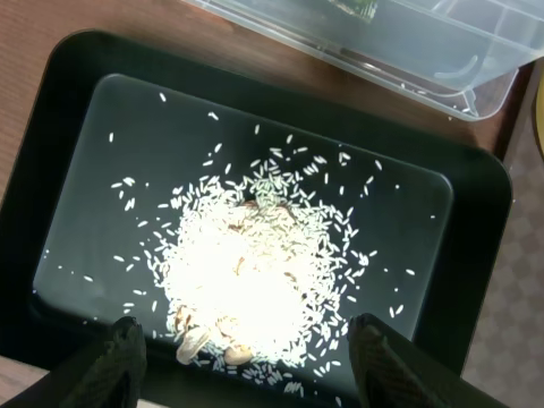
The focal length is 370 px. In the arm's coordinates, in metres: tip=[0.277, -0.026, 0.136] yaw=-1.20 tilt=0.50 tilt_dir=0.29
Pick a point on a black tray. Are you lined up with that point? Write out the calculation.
Black tray: at (430, 213)
Spot straight below the gripper: (232, 268)
Error right in the picture ≈ 0.131 m
Error up in the picture ≈ 0.035 m
Picture right, in the arm's axes = (cos(yaw), sin(yaw)) = (cos(-1.20), sin(-1.20)) = (0.362, -0.932)
Picture up, in the arm's axes = (-sin(yaw), cos(yaw)) = (0.932, 0.362)
Move = error right × picture right + error up × picture up = 0.131 × (0.362, -0.932) + 0.035 × (0.932, 0.362) = (0.080, -0.109) m
Target = tip + move = (0.277, -0.026) + (0.080, -0.109) = (0.357, -0.135) m
Length of the move = √(0.080² + (-0.109)²) = 0.135 m
Lined up (within 0.02 m)? 0.135 ≥ 0.02, so no
